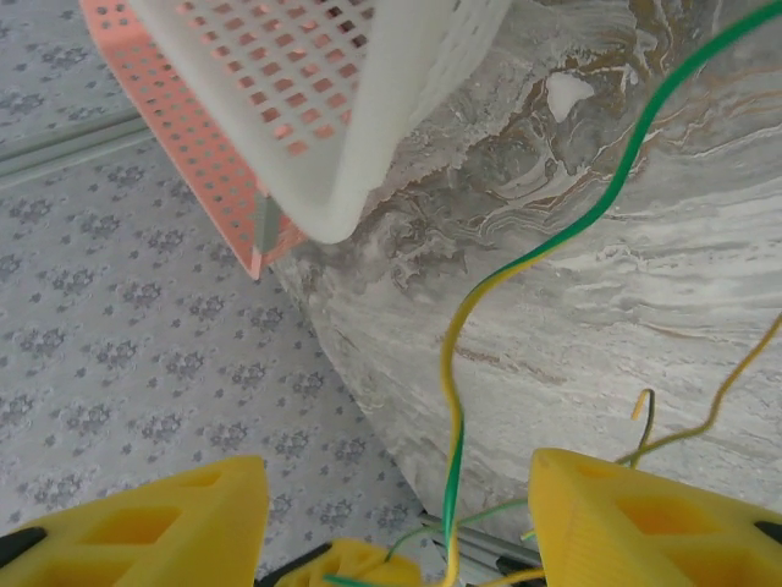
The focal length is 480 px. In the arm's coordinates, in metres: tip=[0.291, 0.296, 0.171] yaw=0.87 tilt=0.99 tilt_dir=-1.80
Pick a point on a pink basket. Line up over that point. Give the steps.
Pink basket: pixel (224, 184)
Going straight down, the gripper lands at: (770, 192)
Error right in the image ~ -0.359 m
Error up in the image ~ -0.158 m
Image right, in the arm's axes = (cos(yaw), sin(yaw)) = (cos(0.87), sin(0.87)) = (0.645, 0.764)
Image up, in the arm's axes = (-sin(yaw), cos(yaw)) = (-0.764, 0.645)
Move = error right * image right + error up * image up = -0.359 * (0.645, 0.764) + (-0.158) * (-0.764, 0.645) = (-0.111, -0.376) m
New position = tip + move = (0.291, 0.296) + (-0.111, -0.376) = (0.180, -0.080) m
Length of the move = sqrt((-0.111)**2 + (-0.376)**2) = 0.392 m
Lined up already (within 0.02 m)? 0.392 >= 0.02, so no
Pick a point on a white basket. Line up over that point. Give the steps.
White basket: pixel (315, 86)
Going straight down, the gripper lands at: (770, 192)
Error right in the image ~ -0.163 m
Error up in the image ~ -0.002 m
Image right, in the arm's axes = (cos(yaw), sin(yaw)) = (cos(0.87), sin(0.87)) = (0.645, 0.764)
Image up, in the arm's axes = (-sin(yaw), cos(yaw)) = (-0.764, 0.645)
Move = error right * image right + error up * image up = -0.163 * (0.645, 0.764) + (-0.002) * (-0.764, 0.645) = (-0.104, -0.126) m
New position = tip + move = (0.291, 0.296) + (-0.104, -0.126) = (0.187, 0.170) m
Length of the move = sqrt((-0.104)**2 + (-0.126)**2) = 0.163 m
Lined up already (within 0.02 m)? 0.163 >= 0.02, so no
